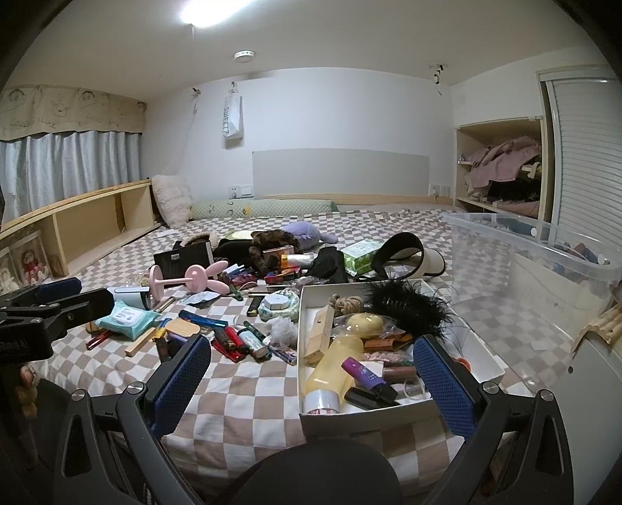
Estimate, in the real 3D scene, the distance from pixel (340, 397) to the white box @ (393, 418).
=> ~75 mm
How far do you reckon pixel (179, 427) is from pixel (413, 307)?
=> ~401 mm
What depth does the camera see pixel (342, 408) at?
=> ~267 mm
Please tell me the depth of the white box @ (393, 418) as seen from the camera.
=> ~220 mm
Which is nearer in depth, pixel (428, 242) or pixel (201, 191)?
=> Pixel (428, 242)
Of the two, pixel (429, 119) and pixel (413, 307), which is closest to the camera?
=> Pixel (413, 307)
